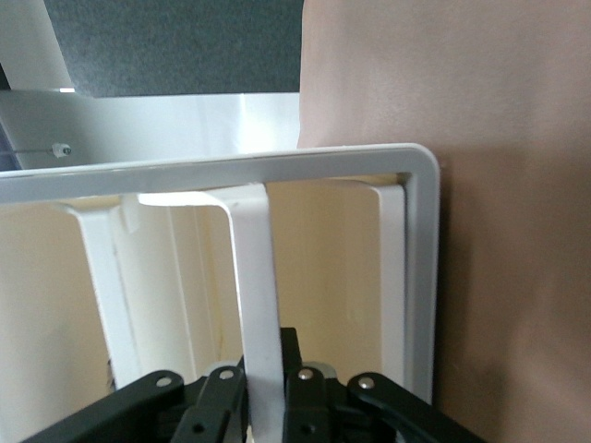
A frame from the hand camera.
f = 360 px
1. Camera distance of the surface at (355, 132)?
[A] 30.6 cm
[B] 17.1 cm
[A] 30.6 cm
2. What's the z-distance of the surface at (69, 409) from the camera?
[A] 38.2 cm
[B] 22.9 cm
[B] 22.9 cm
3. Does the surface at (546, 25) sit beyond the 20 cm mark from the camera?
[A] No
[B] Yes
[A] No
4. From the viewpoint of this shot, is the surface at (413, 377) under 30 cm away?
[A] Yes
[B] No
[A] Yes
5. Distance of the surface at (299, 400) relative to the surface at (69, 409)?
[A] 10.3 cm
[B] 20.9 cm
[B] 20.9 cm
